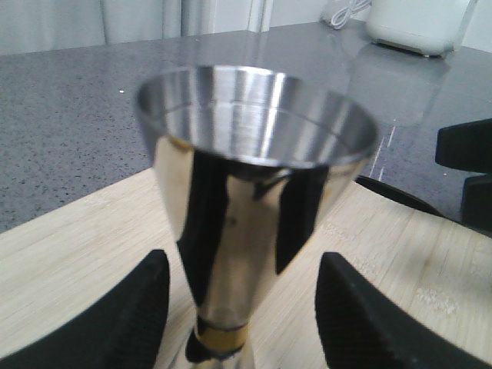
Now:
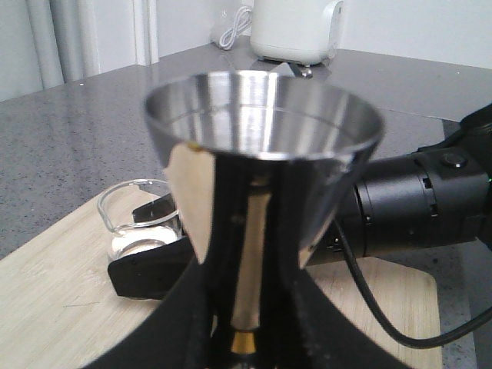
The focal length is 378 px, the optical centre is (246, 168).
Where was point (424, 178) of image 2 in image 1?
moved
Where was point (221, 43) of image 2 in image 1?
[332, 22]
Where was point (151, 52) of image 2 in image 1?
[263, 21]
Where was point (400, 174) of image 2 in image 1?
moved
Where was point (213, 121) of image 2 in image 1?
moved
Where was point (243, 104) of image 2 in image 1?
moved
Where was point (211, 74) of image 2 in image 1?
moved
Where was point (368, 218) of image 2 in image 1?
moved
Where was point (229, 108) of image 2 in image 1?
moved
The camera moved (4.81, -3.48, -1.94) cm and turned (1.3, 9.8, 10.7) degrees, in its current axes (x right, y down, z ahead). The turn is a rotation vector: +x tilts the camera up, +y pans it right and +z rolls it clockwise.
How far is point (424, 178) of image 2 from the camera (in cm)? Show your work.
In image 1: it moved, so can't triangulate
Estimated depth ≈ 21.2 cm
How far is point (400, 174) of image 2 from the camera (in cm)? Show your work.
In image 1: it moved, so can't triangulate
Estimated depth ≈ 21.7 cm
